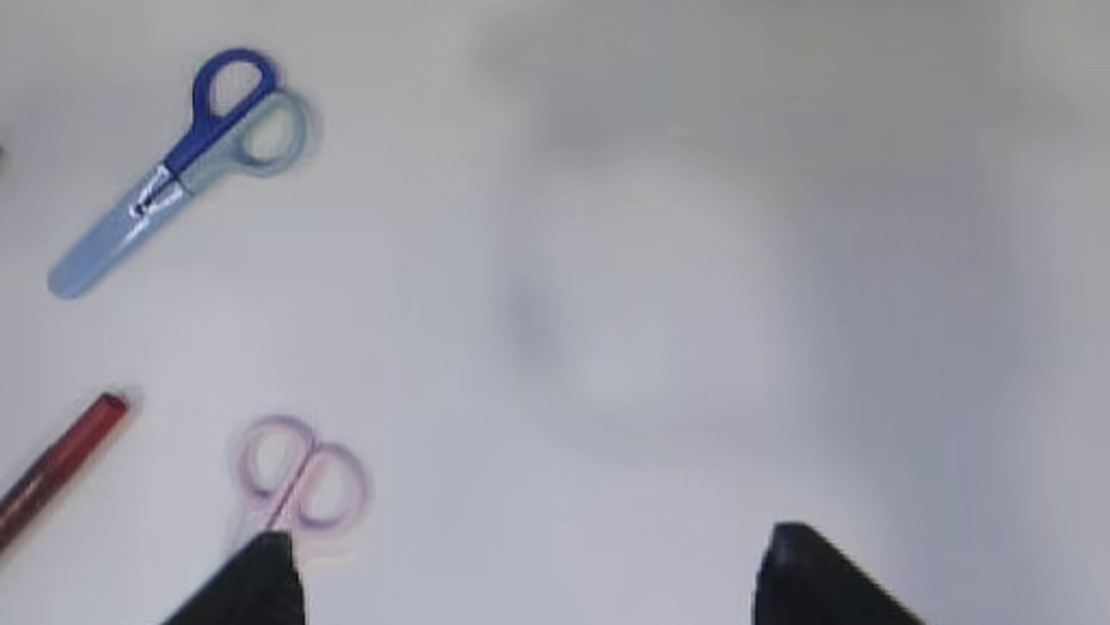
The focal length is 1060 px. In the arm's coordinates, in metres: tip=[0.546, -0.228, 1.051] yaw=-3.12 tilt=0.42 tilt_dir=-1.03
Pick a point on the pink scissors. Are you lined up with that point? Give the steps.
Pink scissors: at (280, 504)
Spot straight below the gripper: (667, 361)
Offset right in the image ≈ -0.143 m
Offset up in the image ≈ -0.055 m
Image right, in the arm's axes = (cos(yaw), sin(yaw)) = (cos(-3.12), sin(-3.12)) = (-1.000, -0.022)
Image up, in the arm's axes = (-sin(yaw), cos(yaw)) = (0.022, -1.000)
Move = offset right · image right + offset up · image up = -0.143 · (-1.000, -0.022) + (-0.055) · (0.022, -1.000) = (0.142, 0.058) m
New position = tip + move = (0.546, -0.228) + (0.142, 0.058) = (0.688, -0.170) m
Distance to move = √(0.142² + 0.058²) = 0.153 m
Lined up (within 0.02 m)? 0.153 ≥ 0.02, so no
